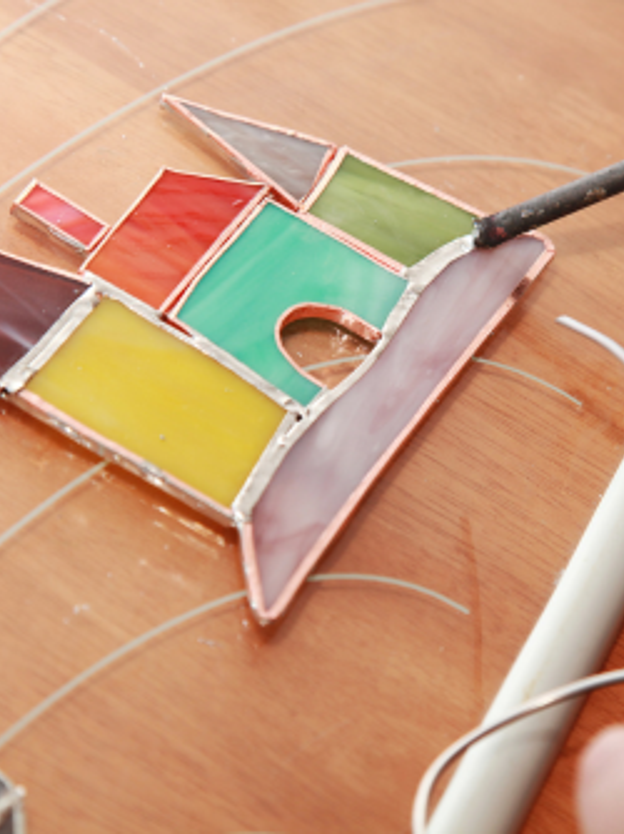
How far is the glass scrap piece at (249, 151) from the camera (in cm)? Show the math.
Endpoints: (165, 95), (307, 198)
True span ≈ 3.6 cm
Span in pixels = sqrt((307 - 165)^2 + (198 - 95)^2) = 175 px
Focal length ≈ 2140 px
Distance from the camera = focal length * true span / span in pixels = 2140 * 3.6 / 175 = 44.0 cm
